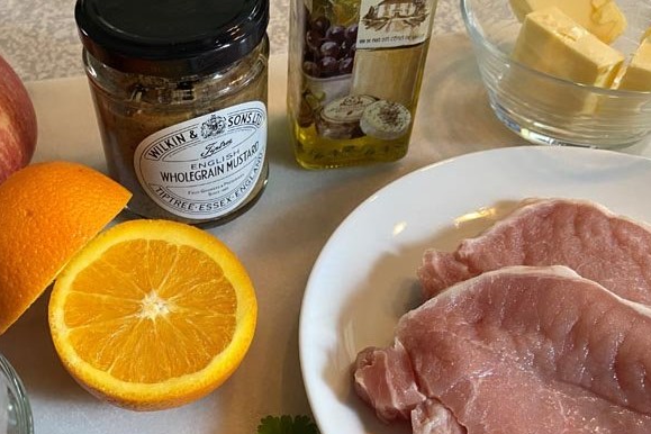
Query: Does the jar label located at x=205, y=161 measure less than 0.03 m from side to side?
Result: No
Query: What gripper opening do I need for the orange wedge located at x=152, y=315? (in meters)
Result: 0.074
Query: Actual length of the butter cube located at x=566, y=48, please. (in meters)
Result: 0.043
Query: At what distance from the camera does the butter cube located at x=566, y=48 appear? (in meters)
Result: 0.434
